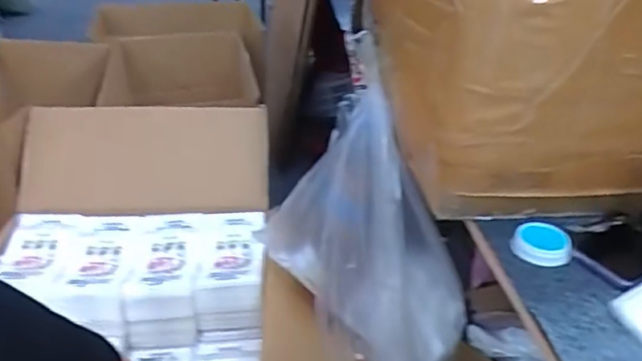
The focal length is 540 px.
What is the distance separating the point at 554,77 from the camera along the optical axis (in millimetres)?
556

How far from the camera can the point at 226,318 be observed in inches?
40.41

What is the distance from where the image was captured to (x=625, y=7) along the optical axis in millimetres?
516

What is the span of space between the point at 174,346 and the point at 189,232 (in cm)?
22.8

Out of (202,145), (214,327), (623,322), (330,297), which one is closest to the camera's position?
(623,322)

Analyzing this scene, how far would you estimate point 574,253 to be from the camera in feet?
1.983

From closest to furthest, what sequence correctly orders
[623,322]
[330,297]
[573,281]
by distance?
[623,322]
[573,281]
[330,297]

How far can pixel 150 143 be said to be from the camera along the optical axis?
1.180m

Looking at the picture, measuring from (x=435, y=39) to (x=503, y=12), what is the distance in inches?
4.21

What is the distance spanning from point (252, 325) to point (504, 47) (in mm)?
706

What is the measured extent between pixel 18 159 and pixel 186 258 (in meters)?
0.469

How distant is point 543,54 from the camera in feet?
1.819

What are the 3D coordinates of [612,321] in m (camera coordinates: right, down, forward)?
(0.290, 0.140, 0.531)

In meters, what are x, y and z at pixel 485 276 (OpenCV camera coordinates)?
(0.387, 0.226, 1.260)

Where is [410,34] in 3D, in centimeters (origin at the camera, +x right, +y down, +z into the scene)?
(11.2, -18.3, 66.3)

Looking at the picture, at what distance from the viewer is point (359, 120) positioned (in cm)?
80.1

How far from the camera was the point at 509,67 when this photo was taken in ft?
1.909

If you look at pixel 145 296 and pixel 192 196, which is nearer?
pixel 145 296

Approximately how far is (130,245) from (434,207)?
2.305 ft

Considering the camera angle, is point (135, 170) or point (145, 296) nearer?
point (145, 296)

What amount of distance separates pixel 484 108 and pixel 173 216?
769mm

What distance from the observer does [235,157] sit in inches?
44.16

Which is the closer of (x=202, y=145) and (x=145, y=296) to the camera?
(x=145, y=296)
